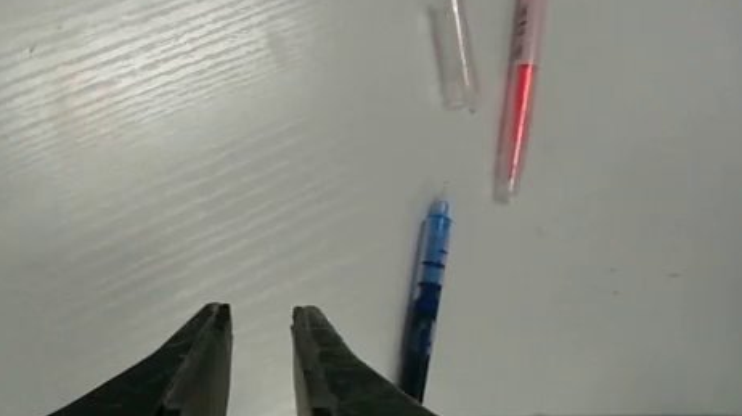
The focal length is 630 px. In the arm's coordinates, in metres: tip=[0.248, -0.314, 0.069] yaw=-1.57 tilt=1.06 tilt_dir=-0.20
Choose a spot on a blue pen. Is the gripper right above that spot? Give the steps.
Blue pen: at (424, 304)
Where the gripper would land: (203, 321)
Gap right in the picture ≈ 0.080 m
Gap up in the picture ≈ 0.006 m
Picture right, in the arm's axes = (cos(yaw), sin(yaw)) = (cos(-1.57), sin(-1.57)) = (0.001, -1.000)
Picture up, in the arm's axes = (-sin(yaw), cos(yaw)) = (1.000, 0.001)
Move = gap right × picture right + gap up × picture up = 0.080 × (0.001, -1.000) + 0.006 × (1.000, 0.001) = (0.006, -0.080) m
New position = tip + move = (0.248, -0.314) + (0.006, -0.080) = (0.254, -0.394) m
Distance to move = √(0.006² + (-0.080)²) = 0.080 m
Lined up (within 0.02 m)? 0.080 ≥ 0.02, so no
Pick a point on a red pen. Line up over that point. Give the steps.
Red pen: at (530, 7)
Where the gripper would land: (203, 321)
Gap right in the picture ≈ 0.130 m
Gap up in the picture ≈ 0.125 m
Picture right, in the arm's axes = (cos(yaw), sin(yaw)) = (cos(-1.57), sin(-1.57)) = (0.001, -1.000)
Picture up, in the arm's axes = (-sin(yaw), cos(yaw)) = (1.000, 0.001)
Move = gap right × picture right + gap up × picture up = 0.130 × (0.001, -1.000) + 0.125 × (1.000, 0.001) = (0.125, -0.130) m
New position = tip + move = (0.248, -0.314) + (0.125, -0.130) = (0.373, -0.444) m
Distance to move = √(0.125² + (-0.130)²) = 0.180 m
Lined up already (within 0.02 m)? 0.180 ≥ 0.02, so no
